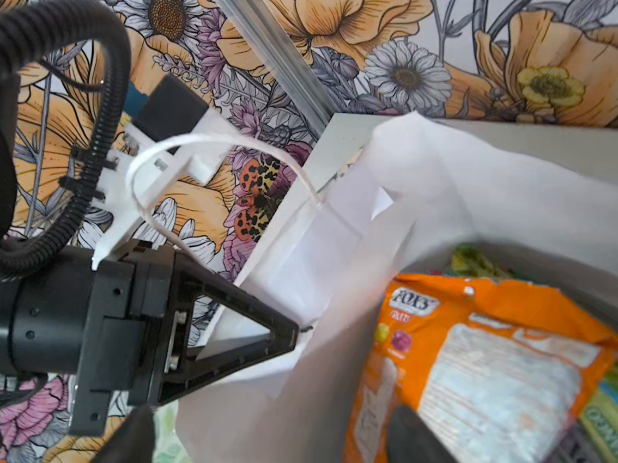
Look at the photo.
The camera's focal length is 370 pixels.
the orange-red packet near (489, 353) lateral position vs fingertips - 97 mm to the right
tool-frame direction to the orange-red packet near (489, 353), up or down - down
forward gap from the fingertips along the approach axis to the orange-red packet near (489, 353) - 59 mm
